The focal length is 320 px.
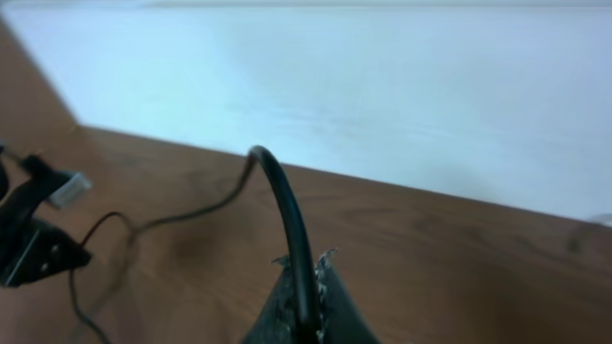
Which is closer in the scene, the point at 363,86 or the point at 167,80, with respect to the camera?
the point at 363,86

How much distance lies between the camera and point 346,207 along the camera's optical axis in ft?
2.145

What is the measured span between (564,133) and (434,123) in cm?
18.5

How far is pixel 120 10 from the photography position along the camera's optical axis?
0.641 m

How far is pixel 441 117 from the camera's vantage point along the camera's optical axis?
54.2cm

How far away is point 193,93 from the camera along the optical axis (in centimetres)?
72.5

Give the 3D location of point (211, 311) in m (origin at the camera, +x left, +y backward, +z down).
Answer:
(0.155, -0.527, 0.231)

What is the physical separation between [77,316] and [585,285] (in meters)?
0.828

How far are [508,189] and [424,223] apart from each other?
0.533ft

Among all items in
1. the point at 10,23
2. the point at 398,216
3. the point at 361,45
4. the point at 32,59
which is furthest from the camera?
the point at 32,59

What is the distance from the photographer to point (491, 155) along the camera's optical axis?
55.4cm

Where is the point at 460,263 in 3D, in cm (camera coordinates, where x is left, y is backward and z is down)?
(-26.1, -54.1, 15.4)

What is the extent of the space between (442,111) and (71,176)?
53.8 cm

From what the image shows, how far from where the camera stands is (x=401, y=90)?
0.537 metres

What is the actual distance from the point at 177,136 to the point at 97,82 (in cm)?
24.6

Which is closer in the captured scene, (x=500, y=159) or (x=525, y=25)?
(x=525, y=25)

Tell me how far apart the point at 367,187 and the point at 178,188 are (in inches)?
17.19

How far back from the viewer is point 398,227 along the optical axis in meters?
0.606

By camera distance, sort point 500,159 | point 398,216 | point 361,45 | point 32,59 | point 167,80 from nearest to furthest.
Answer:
point 361,45 → point 500,159 → point 398,216 → point 167,80 → point 32,59

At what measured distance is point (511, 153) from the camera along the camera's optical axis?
538 millimetres

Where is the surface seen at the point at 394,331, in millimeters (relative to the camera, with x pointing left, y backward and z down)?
(-131, -475, 237)

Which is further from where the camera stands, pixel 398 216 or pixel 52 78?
pixel 52 78

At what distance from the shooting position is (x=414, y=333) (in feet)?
1.541
